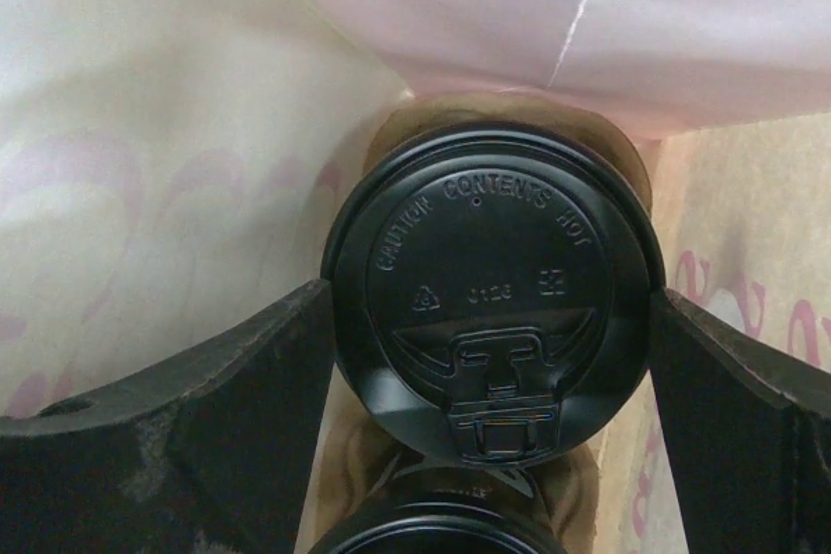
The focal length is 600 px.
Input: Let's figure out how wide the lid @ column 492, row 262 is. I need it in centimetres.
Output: 7.8 centimeters.
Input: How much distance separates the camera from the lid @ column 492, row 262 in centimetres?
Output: 14.1 centimeters.
